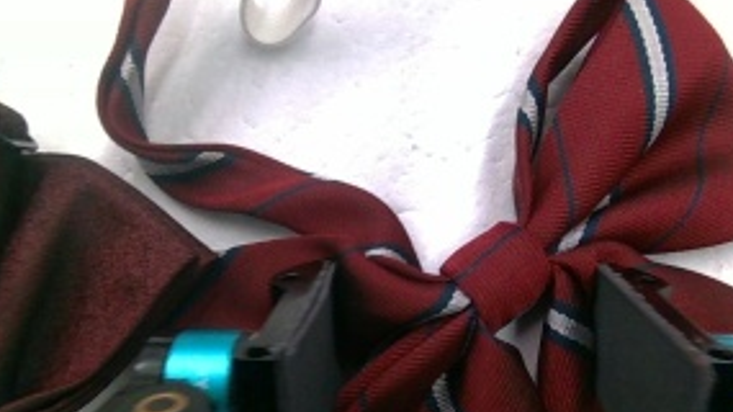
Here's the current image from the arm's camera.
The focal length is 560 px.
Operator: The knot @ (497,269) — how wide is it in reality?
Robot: 1.6cm
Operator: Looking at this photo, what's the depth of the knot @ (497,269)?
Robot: 9.8cm
